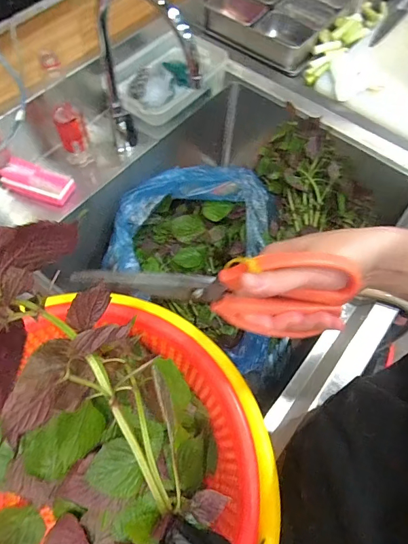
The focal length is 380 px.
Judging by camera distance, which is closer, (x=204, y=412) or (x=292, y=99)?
(x=204, y=412)

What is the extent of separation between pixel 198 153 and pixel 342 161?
45.4 centimetres

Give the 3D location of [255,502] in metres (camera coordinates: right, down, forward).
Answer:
(0.053, 0.236, 0.383)

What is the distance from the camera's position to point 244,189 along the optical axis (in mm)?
901

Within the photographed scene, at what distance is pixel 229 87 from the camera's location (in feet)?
3.116

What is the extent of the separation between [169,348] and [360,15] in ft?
3.452

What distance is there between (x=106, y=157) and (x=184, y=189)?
0.594ft

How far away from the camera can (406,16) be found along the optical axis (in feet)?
3.418

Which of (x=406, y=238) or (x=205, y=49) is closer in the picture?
(x=406, y=238)

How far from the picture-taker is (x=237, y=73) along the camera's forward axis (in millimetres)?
940

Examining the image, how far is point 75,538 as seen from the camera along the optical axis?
1.485ft

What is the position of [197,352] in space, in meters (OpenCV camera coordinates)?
(-0.007, 0.095, 0.448)

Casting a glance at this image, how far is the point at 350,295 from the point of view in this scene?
30.1cm

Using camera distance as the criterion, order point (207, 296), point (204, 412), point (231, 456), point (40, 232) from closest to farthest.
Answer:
point (40, 232), point (207, 296), point (231, 456), point (204, 412)

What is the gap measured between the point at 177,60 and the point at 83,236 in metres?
0.442

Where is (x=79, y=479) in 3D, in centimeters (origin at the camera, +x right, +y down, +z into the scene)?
(-14.4, 24.0, 43.8)

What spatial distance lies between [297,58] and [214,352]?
2.677 feet

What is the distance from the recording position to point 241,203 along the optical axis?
930 mm

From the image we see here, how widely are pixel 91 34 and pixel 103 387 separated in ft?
2.438

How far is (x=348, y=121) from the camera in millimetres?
878

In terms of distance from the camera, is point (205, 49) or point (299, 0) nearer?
point (205, 49)

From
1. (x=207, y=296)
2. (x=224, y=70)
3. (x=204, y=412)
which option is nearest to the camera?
(x=207, y=296)

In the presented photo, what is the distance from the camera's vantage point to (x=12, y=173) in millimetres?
733
